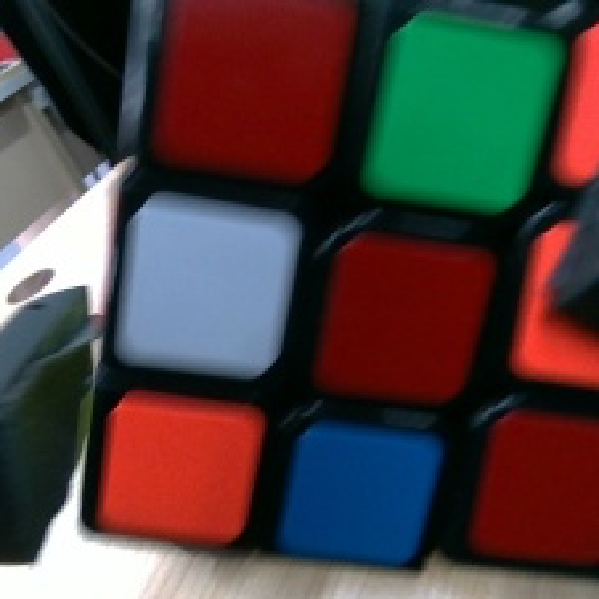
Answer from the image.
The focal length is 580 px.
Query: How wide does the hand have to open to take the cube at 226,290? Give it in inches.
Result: For the cube at 226,290, the width is 1 inch.
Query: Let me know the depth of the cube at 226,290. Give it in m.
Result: The camera sees the cube at 226,290 at a depth of 0.08 meters.
